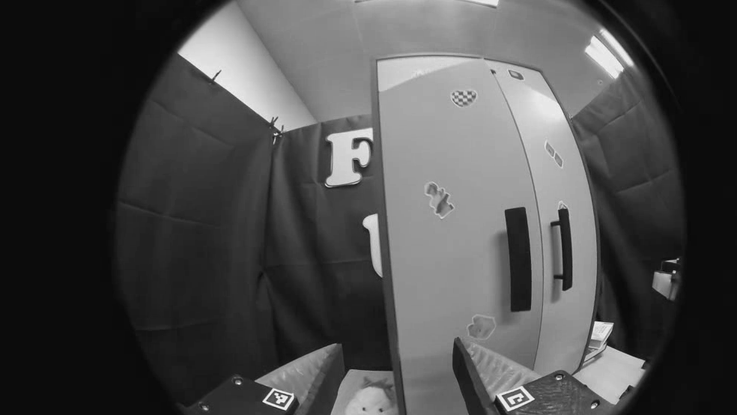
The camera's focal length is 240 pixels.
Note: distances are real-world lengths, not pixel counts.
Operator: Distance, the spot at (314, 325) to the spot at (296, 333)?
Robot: Approximately 5.0 inches.
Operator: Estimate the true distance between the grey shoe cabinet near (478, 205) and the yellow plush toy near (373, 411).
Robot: Approximately 25.8 inches.
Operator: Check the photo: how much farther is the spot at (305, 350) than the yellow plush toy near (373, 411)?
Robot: Approximately 23.6 inches.
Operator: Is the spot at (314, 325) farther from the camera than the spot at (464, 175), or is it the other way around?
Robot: The spot at (314, 325).
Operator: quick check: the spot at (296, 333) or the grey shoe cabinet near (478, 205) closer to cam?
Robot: The grey shoe cabinet near (478, 205).
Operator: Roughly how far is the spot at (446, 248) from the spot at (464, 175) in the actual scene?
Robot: Approximately 6.2 inches.
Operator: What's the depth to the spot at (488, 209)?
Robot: Approximately 15.1 inches.
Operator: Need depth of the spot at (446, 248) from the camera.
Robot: Approximately 16.0 inches.
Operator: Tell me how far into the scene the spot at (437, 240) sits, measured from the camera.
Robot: Approximately 16.4 inches.
